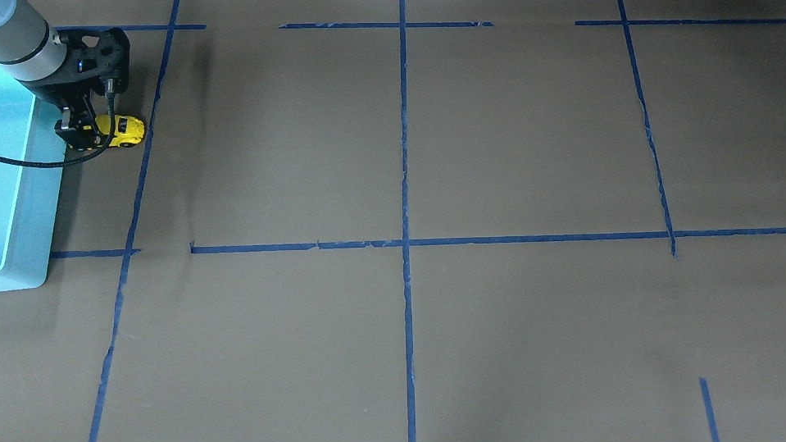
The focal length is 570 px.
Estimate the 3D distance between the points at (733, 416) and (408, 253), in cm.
49.1
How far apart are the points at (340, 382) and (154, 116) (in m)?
0.514
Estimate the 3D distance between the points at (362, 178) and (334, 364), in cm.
27.5
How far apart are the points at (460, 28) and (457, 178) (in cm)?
29.1
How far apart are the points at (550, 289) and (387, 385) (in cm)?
26.4
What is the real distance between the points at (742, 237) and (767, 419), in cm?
25.5
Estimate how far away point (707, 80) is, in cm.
97.4
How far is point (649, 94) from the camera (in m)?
0.963
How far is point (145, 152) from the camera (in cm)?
87.9
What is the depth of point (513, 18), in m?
1.015
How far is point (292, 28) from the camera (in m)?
0.979
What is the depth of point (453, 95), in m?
0.941
